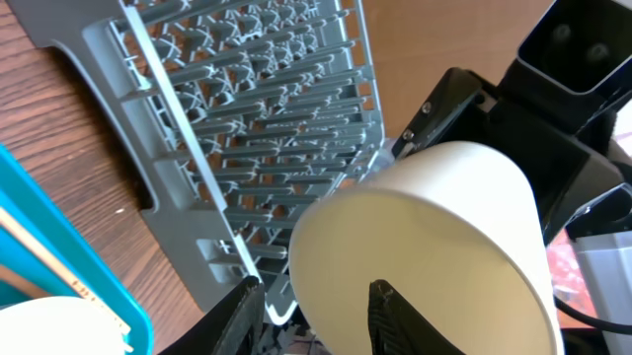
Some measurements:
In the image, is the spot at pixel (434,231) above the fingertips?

yes

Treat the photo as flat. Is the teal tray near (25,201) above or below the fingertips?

above

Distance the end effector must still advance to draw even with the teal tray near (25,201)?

roughly 12.6 centimeters

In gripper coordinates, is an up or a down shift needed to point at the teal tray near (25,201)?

down

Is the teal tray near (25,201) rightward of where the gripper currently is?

no

